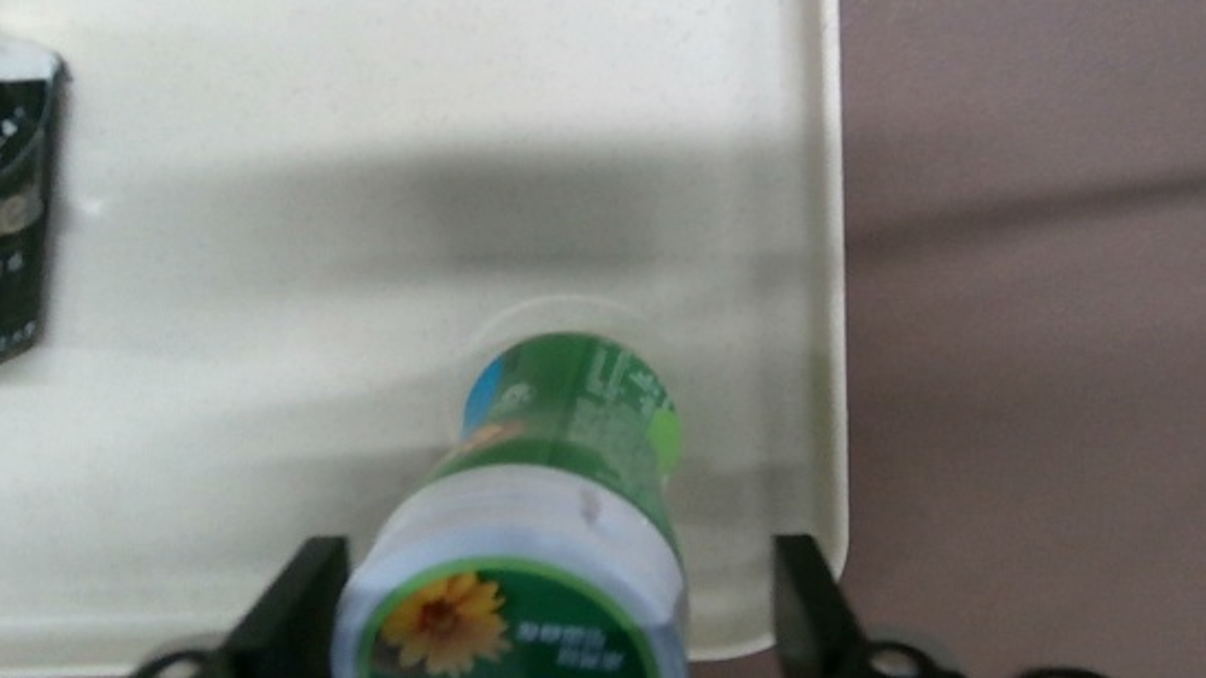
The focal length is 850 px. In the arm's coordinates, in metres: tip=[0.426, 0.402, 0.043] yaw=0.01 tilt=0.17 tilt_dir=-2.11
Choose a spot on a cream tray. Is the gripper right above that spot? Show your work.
Cream tray: pixel (459, 1)
Spot straight below the gripper: (568, 555)
Offset right in the image ≈ -0.027 m
Offset up in the image ≈ 0.099 m
Image right, in the arm's axes = (cos(yaw), sin(yaw)) = (cos(0.01), sin(0.01)) = (1.000, 0.010)
Image up, in the arm's axes = (-sin(yaw), cos(yaw)) = (-0.010, 1.000)
Move = offset right × image right + offset up × image up = -0.027 × (1.000, 0.010) + 0.099 × (-0.010, 1.000) = (-0.028, 0.099) m
New position = tip + move = (0.426, 0.402) + (-0.028, 0.099) = (0.398, 0.501) m
Length of the move = √((-0.028)² + 0.099²) = 0.103 m
Lined up (within 0.02 m)? 0.103 ≥ 0.02, so no
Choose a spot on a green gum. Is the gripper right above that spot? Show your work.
Green gum: pixel (547, 547)
Spot straight below the gripper: (568, 555)
Offset right in the image ≈ 0.003 m
Offset up in the image ≈ 0.023 m
Image right, in the arm's axes = (cos(yaw), sin(yaw)) = (cos(0.01), sin(0.01)) = (1.000, 0.010)
Image up, in the arm's axes = (-sin(yaw), cos(yaw)) = (-0.010, 1.000)
Move = offset right × image right + offset up × image up = 0.003 × (1.000, 0.010) + 0.023 × (-0.010, 1.000) = (0.003, 0.023) m
New position = tip + move = (0.426, 0.402) + (0.003, 0.023) = (0.429, 0.425) m
Length of the move = √(0.003² + 0.023²) = 0.023 m
Lined up (within 0.02 m)? 0.023 ≥ 0.02, so no
